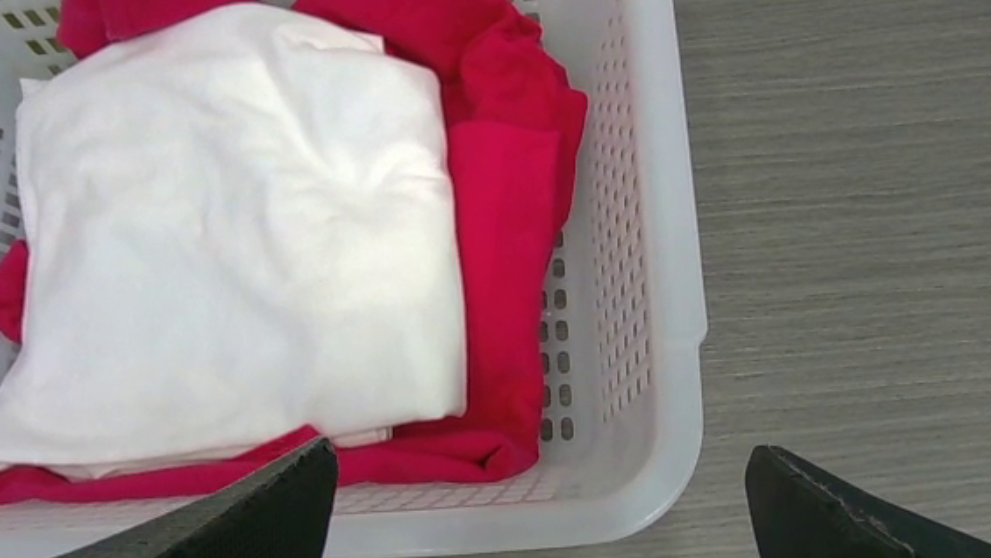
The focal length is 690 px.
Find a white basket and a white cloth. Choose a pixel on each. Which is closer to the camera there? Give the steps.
White basket: pixel (625, 304), depth ~ 26.0 cm
White cloth: pixel (235, 186), depth ~ 28.7 cm
Depths: 26.0 < 28.7
Closer: white basket
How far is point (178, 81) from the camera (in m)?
0.293
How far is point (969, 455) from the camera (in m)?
0.304
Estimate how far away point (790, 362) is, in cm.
32.0
